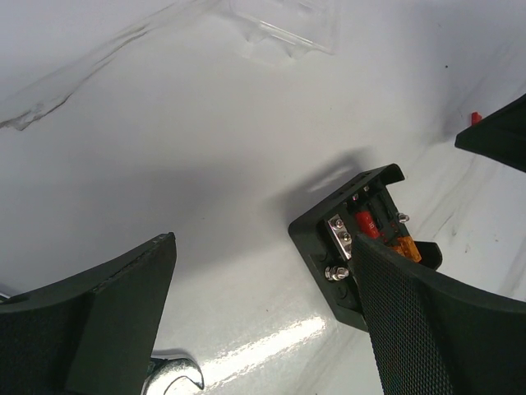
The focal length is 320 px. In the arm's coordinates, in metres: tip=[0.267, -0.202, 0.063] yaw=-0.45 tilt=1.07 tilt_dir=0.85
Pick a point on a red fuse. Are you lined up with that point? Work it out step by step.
Red fuse: pixel (364, 217)
Spot straight below the gripper: (213, 238)
Offset right in the picture ≈ 0.091 m
Offset up in the picture ≈ 0.014 m
Picture right, in the arm's axes = (cos(yaw), sin(yaw)) = (cos(-0.45), sin(-0.45)) = (0.900, -0.435)
Picture up, in the arm's axes = (-sin(yaw), cos(yaw)) = (0.435, 0.900)
Move = offset right × picture right + offset up × picture up = 0.091 × (0.900, -0.435) + 0.014 × (0.435, 0.900) = (0.088, -0.027) m
New position = tip + move = (0.267, -0.202) + (0.088, -0.027) = (0.355, -0.229) m
Distance to move = √(0.088² + (-0.027)²) = 0.092 m
Lined up (within 0.02 m)? 0.092 ≥ 0.02, so no
